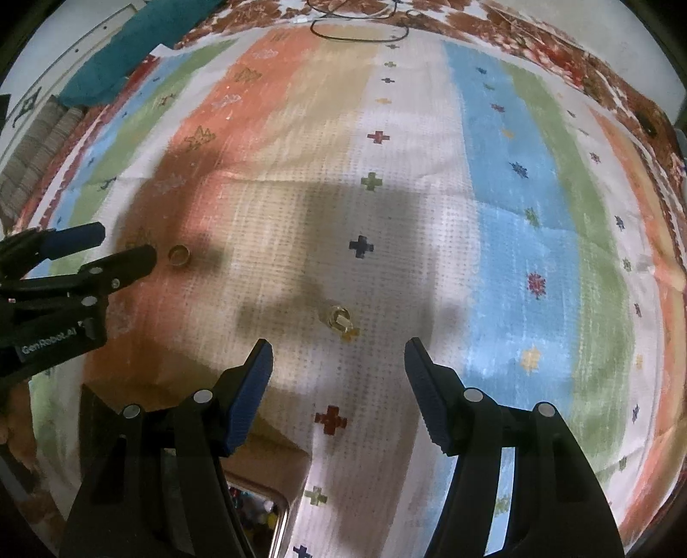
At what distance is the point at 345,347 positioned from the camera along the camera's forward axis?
0.158 meters

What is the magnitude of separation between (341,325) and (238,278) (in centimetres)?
7.9

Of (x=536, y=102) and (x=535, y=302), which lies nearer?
(x=535, y=302)

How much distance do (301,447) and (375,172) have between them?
0.205m

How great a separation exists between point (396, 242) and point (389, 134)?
0.367ft

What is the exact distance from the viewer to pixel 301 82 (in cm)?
24.5

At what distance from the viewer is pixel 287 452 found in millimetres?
133

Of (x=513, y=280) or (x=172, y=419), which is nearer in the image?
(x=172, y=419)

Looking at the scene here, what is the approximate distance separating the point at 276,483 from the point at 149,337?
145 millimetres

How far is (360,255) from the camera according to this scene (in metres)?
0.175

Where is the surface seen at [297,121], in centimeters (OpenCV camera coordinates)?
(-4.4, -15.5, 22.1)

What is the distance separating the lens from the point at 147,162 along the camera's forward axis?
8.50 inches

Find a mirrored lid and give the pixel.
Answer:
(257, 519)

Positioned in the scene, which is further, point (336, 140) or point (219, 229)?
point (336, 140)

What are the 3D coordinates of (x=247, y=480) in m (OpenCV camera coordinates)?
(-0.040, 0.084, 0.082)

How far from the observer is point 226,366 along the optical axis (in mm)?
156

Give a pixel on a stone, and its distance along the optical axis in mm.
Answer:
[338, 321], 163 mm

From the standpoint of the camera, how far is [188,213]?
0.192 metres

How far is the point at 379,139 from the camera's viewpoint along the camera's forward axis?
0.208 meters
